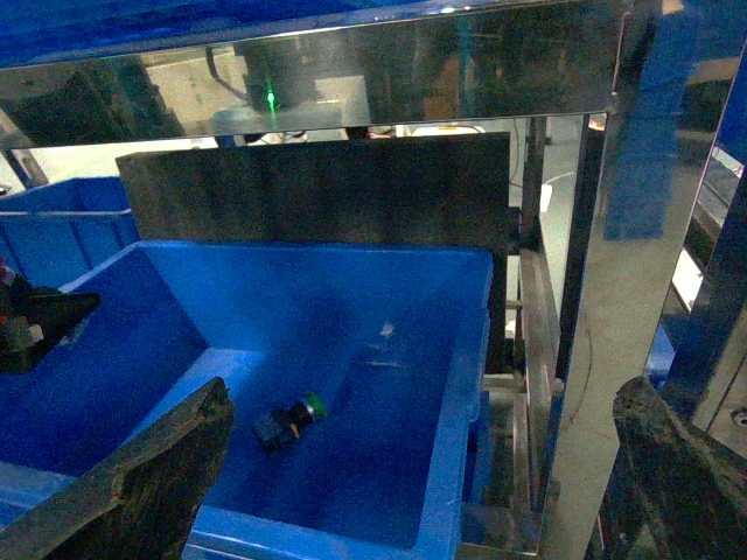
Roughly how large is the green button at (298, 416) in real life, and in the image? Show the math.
Actual size: about 7.3 cm
Endpoints: (258, 439), (321, 404)
Size in the image = sqrt((321 - 258)^2 + (439 - 404)^2) = 72 px
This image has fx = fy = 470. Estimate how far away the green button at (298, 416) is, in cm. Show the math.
Depth = focal length * actual size / size in the image = 470 * 7.3 / 72 = 47.7 cm
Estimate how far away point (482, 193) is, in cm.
46.9
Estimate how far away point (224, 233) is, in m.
0.59
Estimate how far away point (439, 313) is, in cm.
52.8
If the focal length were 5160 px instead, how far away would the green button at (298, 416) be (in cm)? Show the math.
Depth = focal length * actual size / size in the image = 5160 * 7.3 / 72 = 523.2 cm
